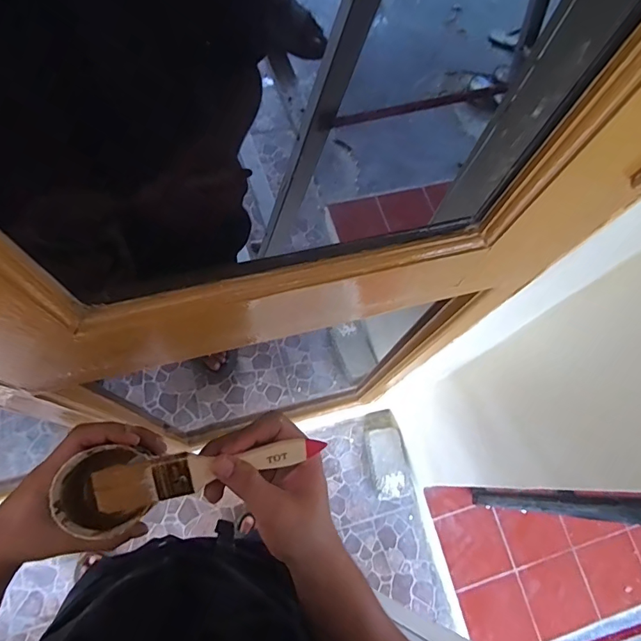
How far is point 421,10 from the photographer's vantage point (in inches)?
88.58

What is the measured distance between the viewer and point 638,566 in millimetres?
1363

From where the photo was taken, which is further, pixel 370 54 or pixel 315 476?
pixel 370 54

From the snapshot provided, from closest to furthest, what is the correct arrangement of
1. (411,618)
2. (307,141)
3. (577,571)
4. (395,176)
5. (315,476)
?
(315,476), (411,618), (307,141), (577,571), (395,176)

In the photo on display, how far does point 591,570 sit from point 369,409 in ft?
2.69

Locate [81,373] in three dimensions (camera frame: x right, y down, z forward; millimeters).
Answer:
(-197, 44, 371)

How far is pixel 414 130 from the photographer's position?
1.93m

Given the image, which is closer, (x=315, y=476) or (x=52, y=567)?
(x=315, y=476)

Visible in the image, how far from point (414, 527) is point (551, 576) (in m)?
0.43

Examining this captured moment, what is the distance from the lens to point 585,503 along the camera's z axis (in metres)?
0.89

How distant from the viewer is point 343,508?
1.42m

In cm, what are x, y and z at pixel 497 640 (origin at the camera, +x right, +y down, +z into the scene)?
(49.5, 89.5, 125.5)

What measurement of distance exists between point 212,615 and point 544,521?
1385mm

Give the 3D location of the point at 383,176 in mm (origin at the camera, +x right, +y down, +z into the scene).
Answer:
(290, -664, 2065)

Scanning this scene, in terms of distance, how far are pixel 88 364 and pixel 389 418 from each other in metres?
1.26

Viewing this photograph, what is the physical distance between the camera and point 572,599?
134.8 centimetres

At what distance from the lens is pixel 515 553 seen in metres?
1.36

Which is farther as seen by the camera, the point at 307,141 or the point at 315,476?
the point at 307,141

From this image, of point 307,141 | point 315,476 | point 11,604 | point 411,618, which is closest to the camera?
point 315,476

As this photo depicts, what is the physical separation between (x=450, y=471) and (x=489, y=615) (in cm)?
42.0

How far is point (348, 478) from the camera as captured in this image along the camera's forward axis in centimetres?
145.5

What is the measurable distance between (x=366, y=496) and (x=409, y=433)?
25.0 cm

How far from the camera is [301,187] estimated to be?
999 millimetres
